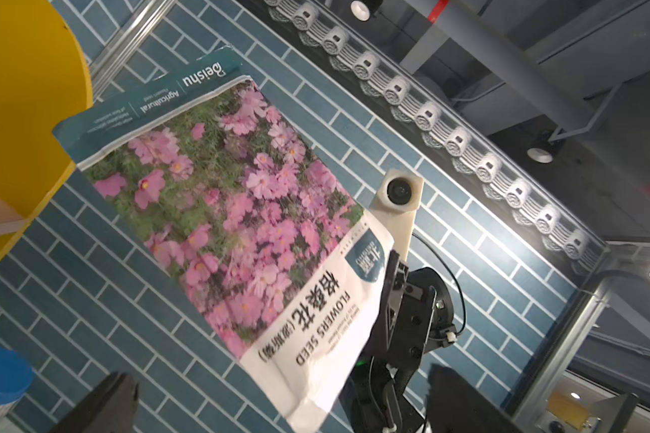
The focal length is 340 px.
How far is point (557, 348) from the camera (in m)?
0.648
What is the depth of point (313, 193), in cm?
17.9
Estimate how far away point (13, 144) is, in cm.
26.0
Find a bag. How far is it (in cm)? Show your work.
Location: (242, 212)
Edge pixels: (140, 86), (359, 353)
Span in the image = √((359 - 140)² + (353 - 86)²) = 345 px
True span ≈ 16.2 cm
Distance from the camera = focal length × true span / span in the image = 340 × 16.2 / 345 = 16.0 cm
